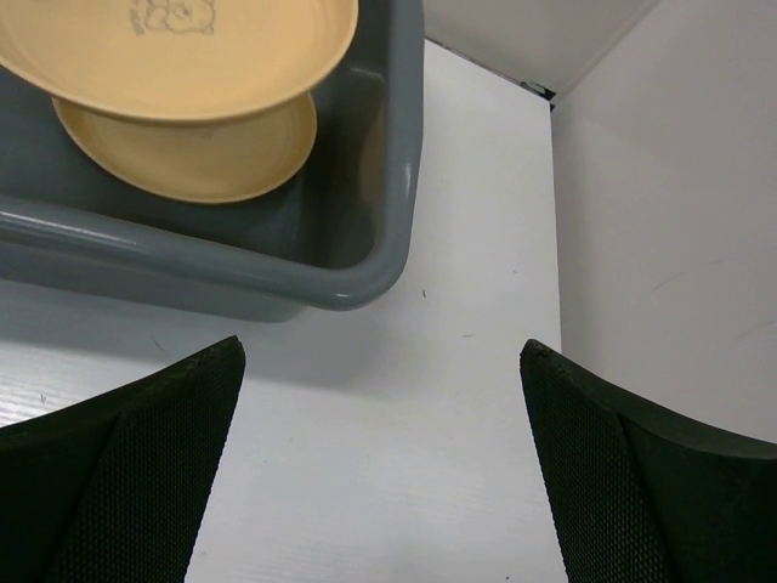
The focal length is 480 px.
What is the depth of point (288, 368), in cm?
36.6
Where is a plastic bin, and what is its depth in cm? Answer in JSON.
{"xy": [322, 242], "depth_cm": 39.1}
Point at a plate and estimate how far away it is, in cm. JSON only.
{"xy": [236, 160], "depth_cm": 39.0}
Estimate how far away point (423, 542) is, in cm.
36.0
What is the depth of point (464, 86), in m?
0.581
